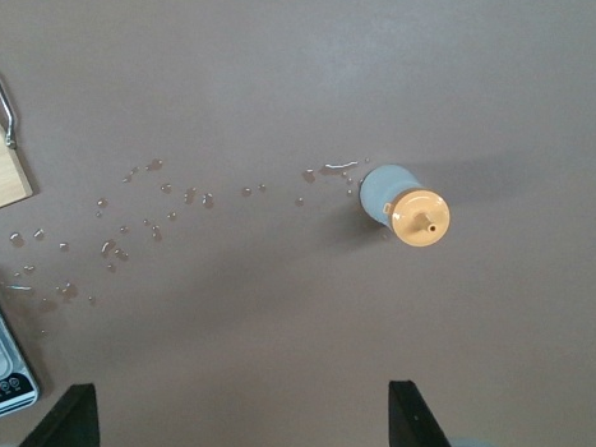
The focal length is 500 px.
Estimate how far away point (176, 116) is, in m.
0.60
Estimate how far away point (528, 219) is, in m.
0.61
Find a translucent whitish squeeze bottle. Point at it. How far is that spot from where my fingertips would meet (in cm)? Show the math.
Where the fingertips would meet: at (244, 388), depth ≈ 16.4 cm
Translucent whitish squeeze bottle: at (394, 199), depth ≈ 46.8 cm
Forward = object depth - fingertip depth = 46.8 - 16.4 = 30.4 cm
Right of the fingertips ≈ 12.2 cm
Down from the fingertips ≈ -6.8 cm
Straight-line distance = sqrt(forward^2 + right^2 + down^2) = sqrt(30.4^2 + 12.2^2 + (-6.8)^2) = 33.5 cm
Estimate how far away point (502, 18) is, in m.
0.57
